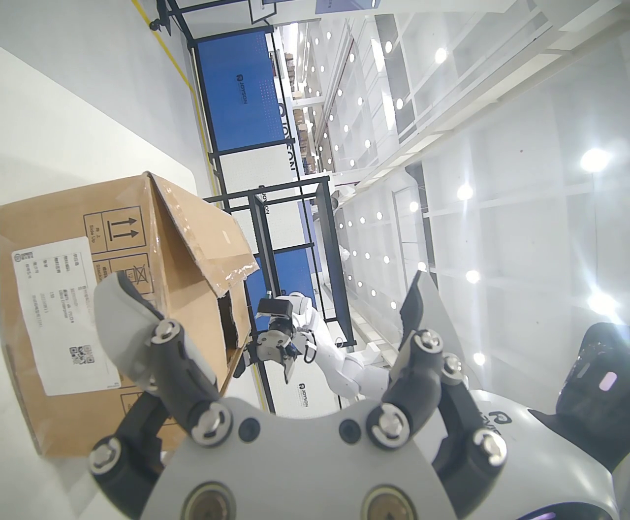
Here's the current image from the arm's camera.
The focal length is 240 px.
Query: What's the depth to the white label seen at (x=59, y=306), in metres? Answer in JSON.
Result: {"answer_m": 0.167}
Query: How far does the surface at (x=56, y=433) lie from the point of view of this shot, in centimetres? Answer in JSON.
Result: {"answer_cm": 17.4}
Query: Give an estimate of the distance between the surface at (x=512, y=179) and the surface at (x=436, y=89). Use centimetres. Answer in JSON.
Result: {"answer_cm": 210.5}
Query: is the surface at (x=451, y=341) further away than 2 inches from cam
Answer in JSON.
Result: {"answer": true}
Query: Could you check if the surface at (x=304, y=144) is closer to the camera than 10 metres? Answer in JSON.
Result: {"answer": true}
